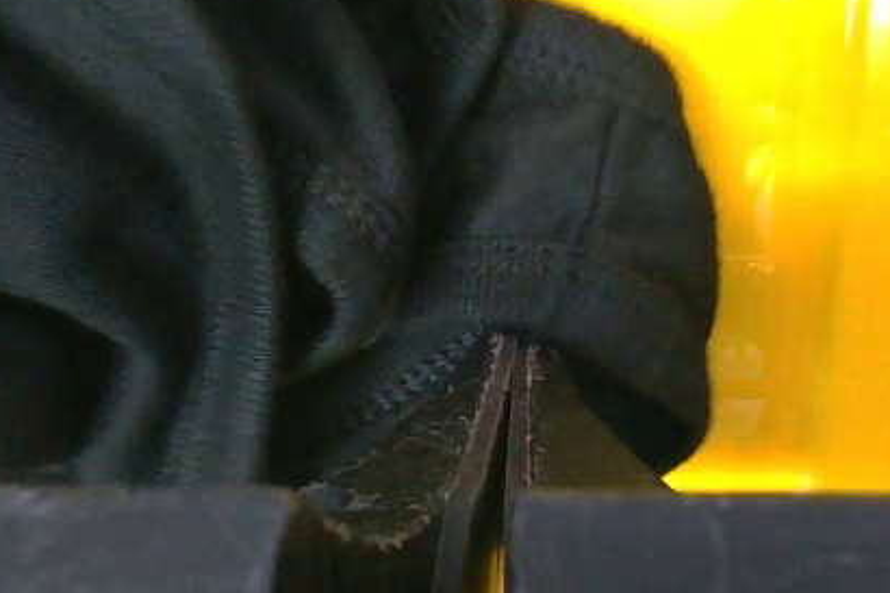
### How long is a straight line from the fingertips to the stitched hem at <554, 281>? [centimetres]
2.1 centimetres

